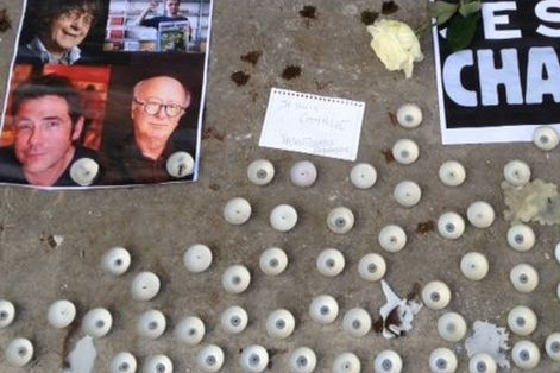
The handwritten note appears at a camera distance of 1.47 m.
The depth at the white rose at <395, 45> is 1.43 m.
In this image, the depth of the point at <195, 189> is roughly 1.45 m.
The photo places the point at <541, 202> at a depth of 1.43 m.
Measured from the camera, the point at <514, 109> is 1.47 m away.
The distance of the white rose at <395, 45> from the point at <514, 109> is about 0.18 m.
